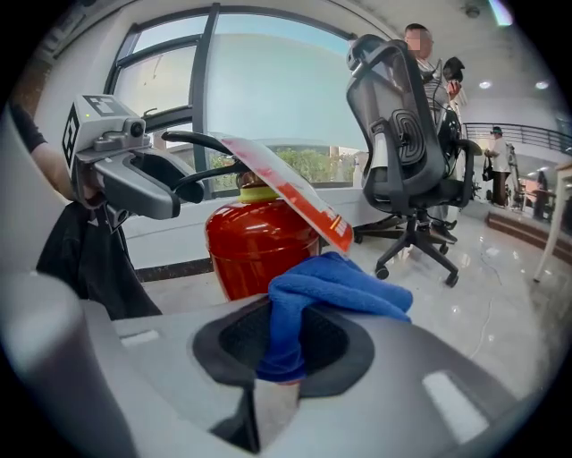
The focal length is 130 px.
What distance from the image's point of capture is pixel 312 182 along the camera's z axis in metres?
1.180

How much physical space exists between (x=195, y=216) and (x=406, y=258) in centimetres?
119.7

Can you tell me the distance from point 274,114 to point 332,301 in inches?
49.14

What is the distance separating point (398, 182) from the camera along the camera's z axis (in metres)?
0.423

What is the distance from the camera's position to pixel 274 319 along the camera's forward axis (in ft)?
0.286

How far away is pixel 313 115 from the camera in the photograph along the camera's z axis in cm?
97.0

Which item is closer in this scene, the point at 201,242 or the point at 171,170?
the point at 171,170

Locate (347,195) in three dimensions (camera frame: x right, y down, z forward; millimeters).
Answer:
(420, -237, 877)

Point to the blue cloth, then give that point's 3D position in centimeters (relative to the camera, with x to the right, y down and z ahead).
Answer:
(336, 291), at (3.1, 3.9, 7.8)

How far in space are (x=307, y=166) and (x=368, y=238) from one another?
0.792 metres

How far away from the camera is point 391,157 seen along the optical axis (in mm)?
431

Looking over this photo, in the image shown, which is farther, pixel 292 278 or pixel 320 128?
pixel 320 128

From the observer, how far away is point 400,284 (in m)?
0.473

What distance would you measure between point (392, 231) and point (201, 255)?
1.127 metres

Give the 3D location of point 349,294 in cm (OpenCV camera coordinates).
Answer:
(3.8, 4.0, 7.4)

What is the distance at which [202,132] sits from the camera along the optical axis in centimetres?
69.3

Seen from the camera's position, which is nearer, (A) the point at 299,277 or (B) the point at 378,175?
(A) the point at 299,277

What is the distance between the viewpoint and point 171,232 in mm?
583
